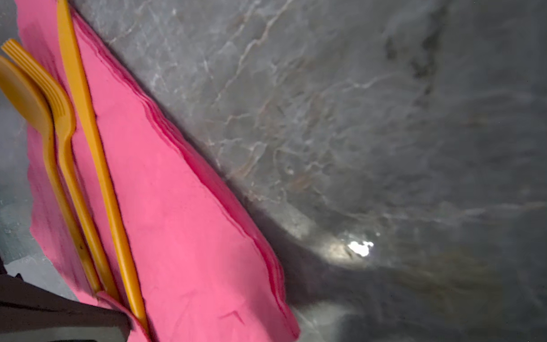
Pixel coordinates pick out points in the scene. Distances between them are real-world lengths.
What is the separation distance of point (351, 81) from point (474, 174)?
3.3 cm

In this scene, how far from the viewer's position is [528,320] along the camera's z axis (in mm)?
68

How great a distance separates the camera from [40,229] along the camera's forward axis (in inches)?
9.07

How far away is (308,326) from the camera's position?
0.335ft

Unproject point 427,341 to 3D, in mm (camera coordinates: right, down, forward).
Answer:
(41, 43, 81)

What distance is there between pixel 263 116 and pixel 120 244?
0.114 metres

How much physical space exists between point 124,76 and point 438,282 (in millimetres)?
127

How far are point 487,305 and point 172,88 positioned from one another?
0.366 ft

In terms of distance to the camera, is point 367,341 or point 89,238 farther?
point 89,238

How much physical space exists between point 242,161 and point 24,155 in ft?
0.736

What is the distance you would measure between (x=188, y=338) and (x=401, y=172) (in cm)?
12.7

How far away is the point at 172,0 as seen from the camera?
0.102 meters

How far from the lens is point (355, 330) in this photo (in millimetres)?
92

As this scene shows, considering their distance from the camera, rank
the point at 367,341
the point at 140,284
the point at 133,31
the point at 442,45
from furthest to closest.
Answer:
the point at 140,284 > the point at 133,31 > the point at 367,341 > the point at 442,45

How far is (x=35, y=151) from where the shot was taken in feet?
0.640

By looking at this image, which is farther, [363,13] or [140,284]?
[140,284]

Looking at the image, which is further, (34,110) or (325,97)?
(34,110)

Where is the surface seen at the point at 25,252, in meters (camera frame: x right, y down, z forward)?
(-0.282, 0.086, 0.313)

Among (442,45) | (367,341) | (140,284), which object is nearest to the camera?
(442,45)

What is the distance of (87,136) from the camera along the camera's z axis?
144 millimetres

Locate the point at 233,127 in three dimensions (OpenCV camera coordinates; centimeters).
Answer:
(-1.4, -1.3, 10.0)

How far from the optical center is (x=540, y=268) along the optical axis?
6.5 cm

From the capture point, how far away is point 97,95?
0.135 meters
